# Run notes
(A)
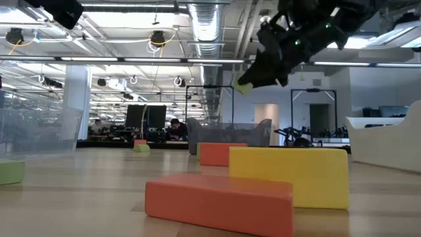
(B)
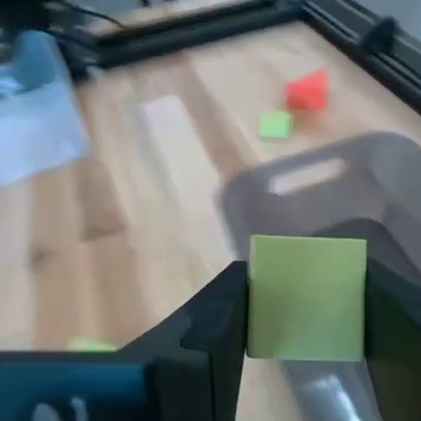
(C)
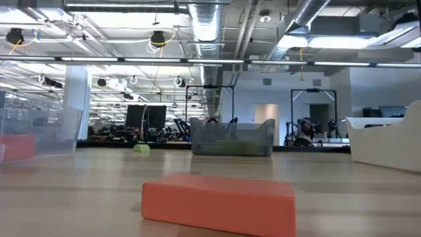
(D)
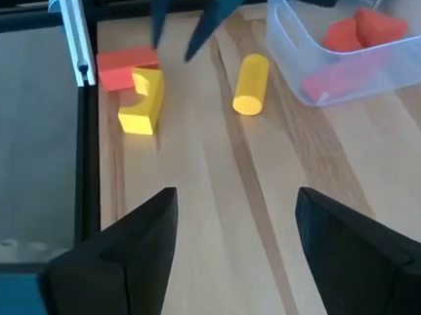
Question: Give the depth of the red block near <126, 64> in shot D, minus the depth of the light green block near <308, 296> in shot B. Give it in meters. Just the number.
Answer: 0.228

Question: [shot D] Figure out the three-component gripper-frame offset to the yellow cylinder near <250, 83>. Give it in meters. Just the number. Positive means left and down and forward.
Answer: (-0.032, -0.005, +0.224)

